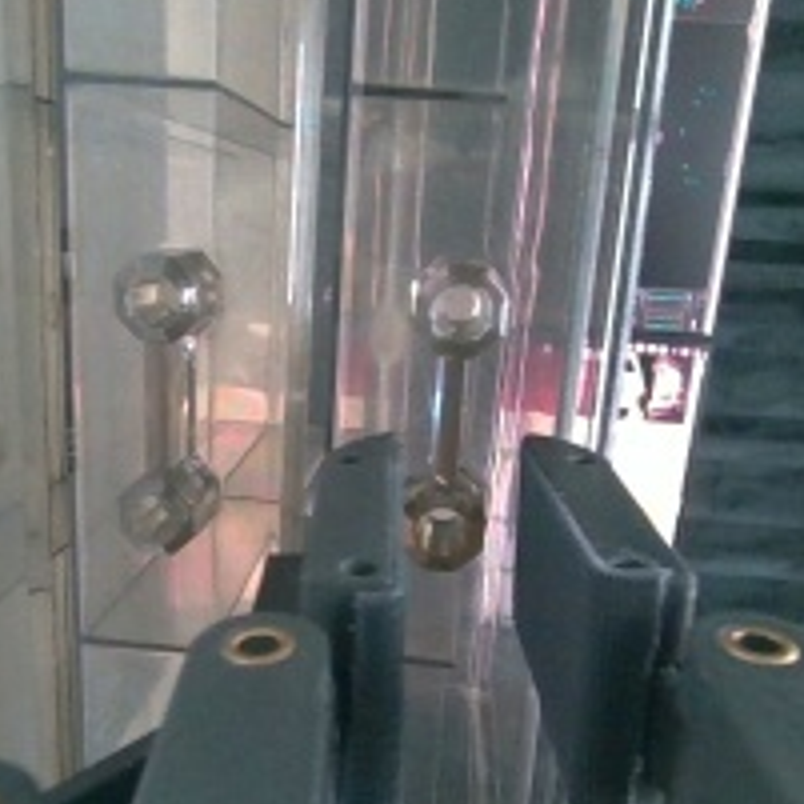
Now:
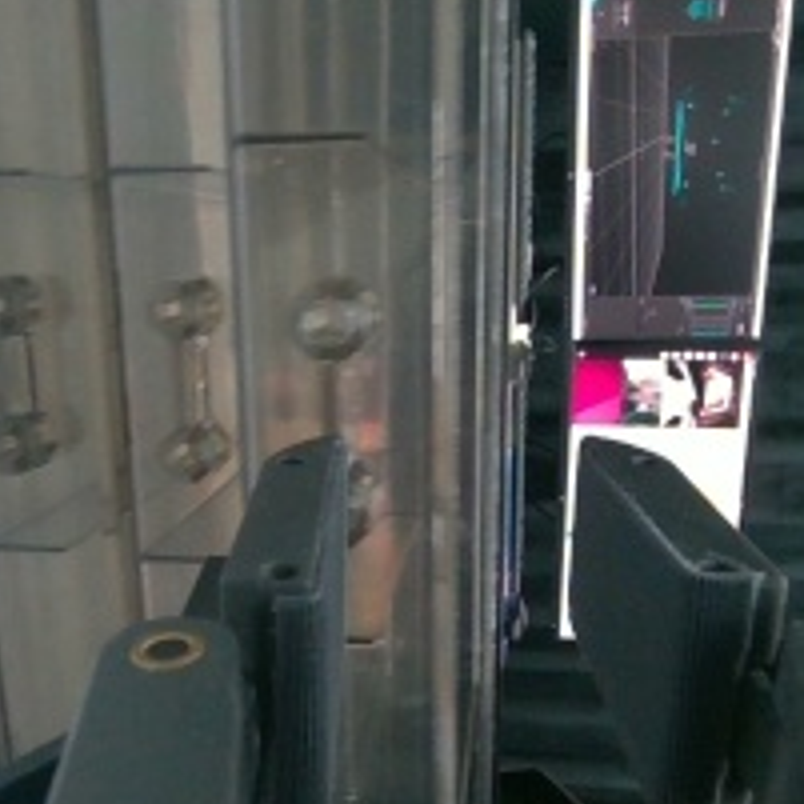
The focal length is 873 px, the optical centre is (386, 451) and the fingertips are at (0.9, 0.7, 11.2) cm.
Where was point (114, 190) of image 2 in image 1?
[68, 107]
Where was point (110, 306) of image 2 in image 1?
[53, 279]
